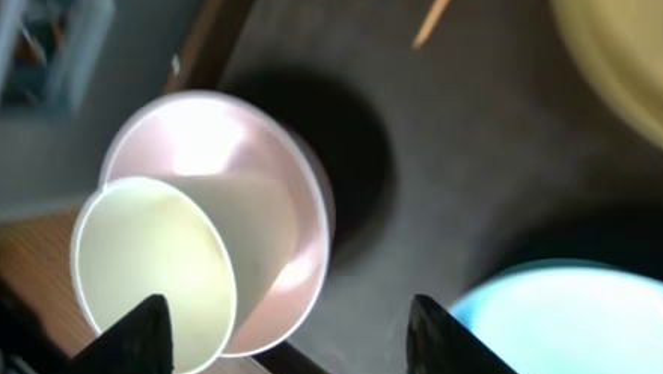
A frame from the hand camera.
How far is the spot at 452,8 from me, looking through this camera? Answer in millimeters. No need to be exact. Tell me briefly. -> About 211 mm.
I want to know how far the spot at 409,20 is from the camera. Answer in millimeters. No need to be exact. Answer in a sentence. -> Its depth is about 217 mm.
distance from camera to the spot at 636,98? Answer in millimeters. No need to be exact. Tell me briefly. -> Estimated at 191 mm.
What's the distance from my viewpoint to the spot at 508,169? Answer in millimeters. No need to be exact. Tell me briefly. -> Roughly 216 mm.
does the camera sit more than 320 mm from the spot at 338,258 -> No.
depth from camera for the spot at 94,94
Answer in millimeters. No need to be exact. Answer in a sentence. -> I'd estimate 220 mm.
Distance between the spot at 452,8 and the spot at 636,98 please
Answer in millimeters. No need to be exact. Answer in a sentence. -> The distance is about 78 mm.
